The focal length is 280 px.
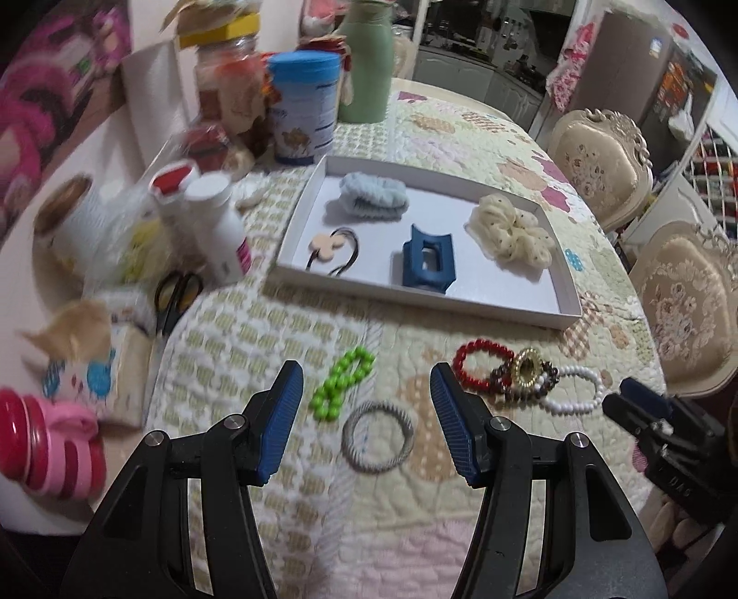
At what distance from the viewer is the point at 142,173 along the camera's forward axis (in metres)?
0.290

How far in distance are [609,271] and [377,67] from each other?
56.5 centimetres

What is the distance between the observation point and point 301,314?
10.28 inches

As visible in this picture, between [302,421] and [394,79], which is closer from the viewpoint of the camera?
[302,421]

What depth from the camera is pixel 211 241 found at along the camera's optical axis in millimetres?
220

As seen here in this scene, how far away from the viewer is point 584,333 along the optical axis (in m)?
0.286

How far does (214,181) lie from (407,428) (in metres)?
0.259

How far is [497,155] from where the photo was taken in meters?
0.504

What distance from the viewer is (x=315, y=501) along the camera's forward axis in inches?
6.95

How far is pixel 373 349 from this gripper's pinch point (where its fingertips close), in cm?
12.1

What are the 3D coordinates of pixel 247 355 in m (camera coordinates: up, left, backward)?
(-0.047, 0.102, -0.231)

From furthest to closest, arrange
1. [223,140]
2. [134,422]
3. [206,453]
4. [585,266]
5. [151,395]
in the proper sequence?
[585,266], [223,140], [151,395], [134,422], [206,453]

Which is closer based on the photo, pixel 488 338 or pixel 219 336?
pixel 219 336

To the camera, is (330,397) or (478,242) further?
(478,242)

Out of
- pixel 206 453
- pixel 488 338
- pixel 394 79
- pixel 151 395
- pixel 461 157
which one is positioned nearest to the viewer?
pixel 206 453

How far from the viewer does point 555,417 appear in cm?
22.7

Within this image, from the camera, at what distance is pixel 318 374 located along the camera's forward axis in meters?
0.233

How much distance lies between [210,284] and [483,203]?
34.6 centimetres

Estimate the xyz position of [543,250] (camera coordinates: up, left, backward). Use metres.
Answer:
(0.065, -0.227, -0.307)

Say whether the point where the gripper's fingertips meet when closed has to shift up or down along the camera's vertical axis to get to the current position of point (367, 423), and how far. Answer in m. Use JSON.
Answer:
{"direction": "down", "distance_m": 0.063}

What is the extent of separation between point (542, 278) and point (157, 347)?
17.81 inches

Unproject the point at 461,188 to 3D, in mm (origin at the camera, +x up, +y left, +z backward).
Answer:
(166, -140, -375)

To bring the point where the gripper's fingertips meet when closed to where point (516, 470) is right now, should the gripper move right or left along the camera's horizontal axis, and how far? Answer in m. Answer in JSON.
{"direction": "right", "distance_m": 0.039}

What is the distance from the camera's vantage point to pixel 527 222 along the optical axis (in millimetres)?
333

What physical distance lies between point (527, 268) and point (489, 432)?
1.044 feet

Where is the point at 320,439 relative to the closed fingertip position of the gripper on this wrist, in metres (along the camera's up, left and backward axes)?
(-0.074, 0.035, -0.074)

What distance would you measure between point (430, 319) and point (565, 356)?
6.92 inches
